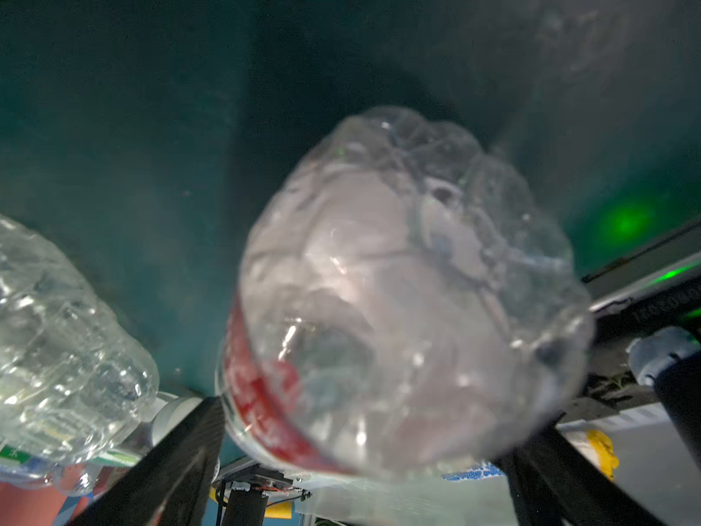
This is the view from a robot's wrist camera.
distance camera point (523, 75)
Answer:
68 mm
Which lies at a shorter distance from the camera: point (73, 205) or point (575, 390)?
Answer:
Point (73, 205)
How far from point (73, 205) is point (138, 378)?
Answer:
100 mm
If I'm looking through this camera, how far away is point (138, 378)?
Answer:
172 mm
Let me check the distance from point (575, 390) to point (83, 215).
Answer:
232 mm
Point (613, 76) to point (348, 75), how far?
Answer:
63 mm
